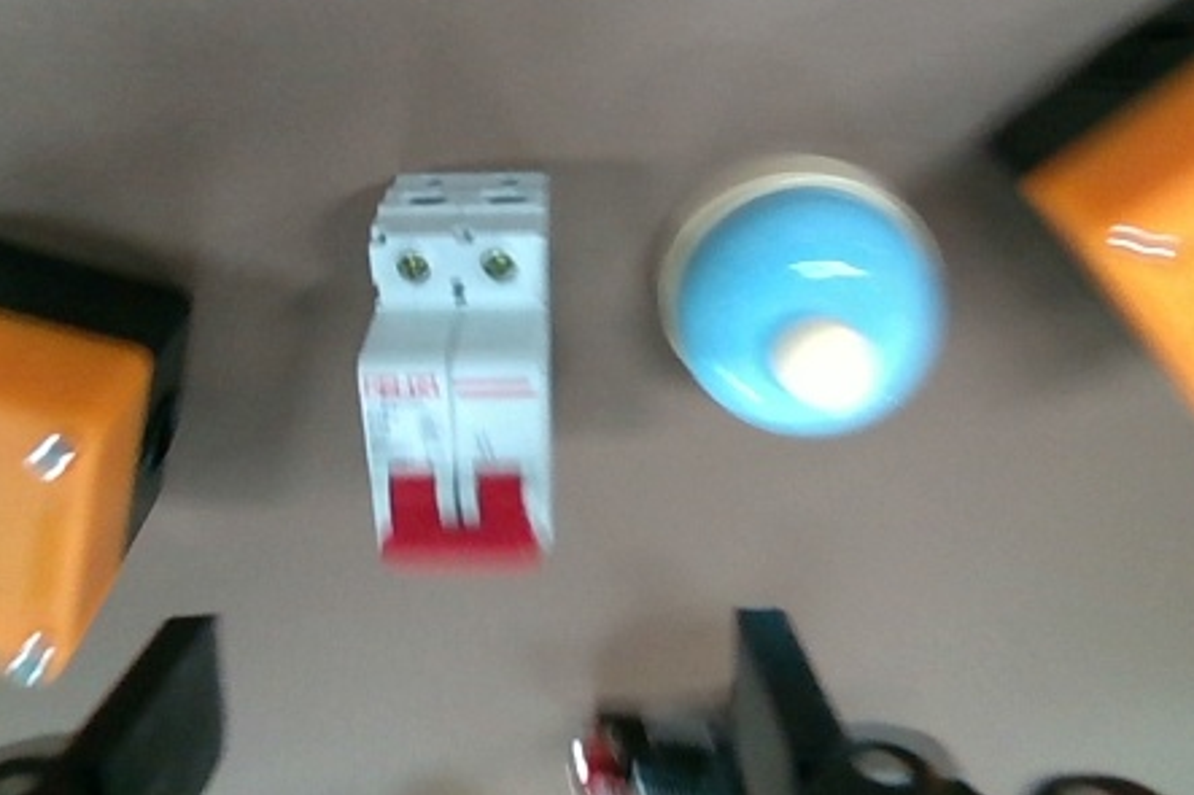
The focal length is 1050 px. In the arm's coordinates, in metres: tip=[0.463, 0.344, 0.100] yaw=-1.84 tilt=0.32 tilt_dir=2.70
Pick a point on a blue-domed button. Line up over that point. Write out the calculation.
Blue-domed button: at (801, 295)
Going straight down, the gripper lands at: (500, 468)
Offset right in the image ≈ 0.063 m
Offset up in the image ≈ 0.025 m
Image right, in the arm's axes = (cos(yaw), sin(yaw)) = (cos(-1.84), sin(-1.84)) = (-0.266, -0.964)
Image up, in the arm's axes = (-sin(yaw), cos(yaw)) = (0.964, -0.266)
Move = offset right × image right + offset up × image up = 0.063 × (-0.266, -0.964) + 0.025 × (0.964, -0.266) = (0.007, -0.067) m
Target = tip + move = (0.463, 0.344) + (0.007, -0.067) = (0.470, 0.277) m
Distance to move = √(0.007² + (-0.067)²) = 0.067 m
Lined up to begin with (within 0.02 m)? 0.067 ≥ 0.02, so no
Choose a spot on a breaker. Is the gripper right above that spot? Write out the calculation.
Breaker: at (462, 365)
Going straight down, the gripper lands at: (500, 468)
Offset right in the image ≈ -0.007 m
Offset up in the image ≈ 0.022 m
Image right, in the arm's axes = (cos(yaw), sin(yaw)) = (cos(-1.84), sin(-1.84)) = (-0.266, -0.964)
Image up, in the arm's axes = (-sin(yaw), cos(yaw)) = (0.964, -0.266)
Move = offset right × image right + offset up × image up = -0.007 × (-0.266, -0.964) + 0.022 × (0.964, -0.266) = (0.023, 0.001) m
Target = tip + move = (0.463, 0.344) + (0.023, 0.001) = (0.486, 0.345) m
Distance to move = √(0.023² + 0.001²) = 0.023 m
Lined up (within 0.02 m)? 0.023 ≥ 0.02, so no
